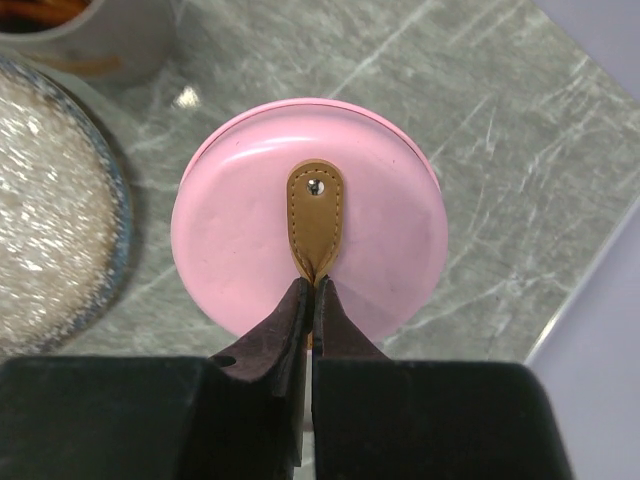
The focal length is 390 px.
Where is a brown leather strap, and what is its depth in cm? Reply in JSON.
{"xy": [314, 185], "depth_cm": 13.0}
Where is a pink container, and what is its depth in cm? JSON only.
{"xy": [230, 239], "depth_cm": 13.9}
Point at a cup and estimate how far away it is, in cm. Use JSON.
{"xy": [118, 40], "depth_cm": 23.7}
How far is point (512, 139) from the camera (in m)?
0.425
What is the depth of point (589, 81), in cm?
42.9
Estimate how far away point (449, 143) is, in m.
0.411
